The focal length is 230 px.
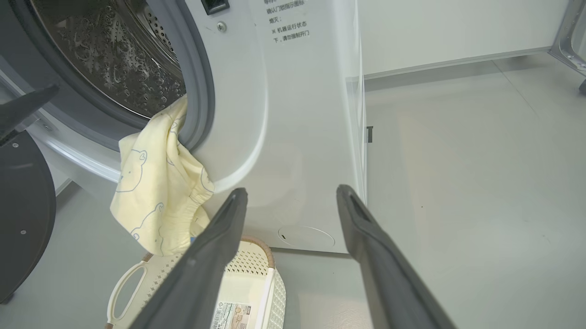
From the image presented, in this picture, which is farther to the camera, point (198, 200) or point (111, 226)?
point (111, 226)

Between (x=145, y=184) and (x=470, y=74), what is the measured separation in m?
0.957

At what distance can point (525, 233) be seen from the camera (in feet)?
1.273

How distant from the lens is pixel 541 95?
0.586 m

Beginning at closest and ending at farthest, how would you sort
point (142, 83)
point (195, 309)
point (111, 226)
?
point (195, 309)
point (142, 83)
point (111, 226)

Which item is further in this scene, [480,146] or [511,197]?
[480,146]

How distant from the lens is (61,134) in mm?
363

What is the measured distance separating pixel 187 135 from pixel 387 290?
310mm

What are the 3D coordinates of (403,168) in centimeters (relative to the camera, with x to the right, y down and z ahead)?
(28.0, 1.7, 56.7)

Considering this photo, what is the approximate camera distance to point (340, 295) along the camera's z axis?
0.408 meters

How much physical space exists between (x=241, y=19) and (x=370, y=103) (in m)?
0.680

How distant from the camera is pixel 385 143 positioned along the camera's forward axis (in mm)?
643

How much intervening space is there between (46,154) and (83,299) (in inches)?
16.63

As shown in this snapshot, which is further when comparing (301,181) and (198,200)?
(198,200)

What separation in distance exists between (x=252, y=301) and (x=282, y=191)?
0.911ft

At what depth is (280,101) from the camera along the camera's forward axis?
210 millimetres

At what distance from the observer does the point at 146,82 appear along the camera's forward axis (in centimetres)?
51.8

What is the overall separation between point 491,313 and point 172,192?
1.679 feet

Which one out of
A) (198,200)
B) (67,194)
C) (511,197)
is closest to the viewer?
(198,200)

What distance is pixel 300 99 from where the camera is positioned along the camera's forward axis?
203 millimetres

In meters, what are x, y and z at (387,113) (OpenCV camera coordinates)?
(0.307, -0.157, 0.726)

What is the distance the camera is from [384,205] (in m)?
0.513

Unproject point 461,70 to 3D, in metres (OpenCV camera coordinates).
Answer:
(0.582, -0.314, 0.758)
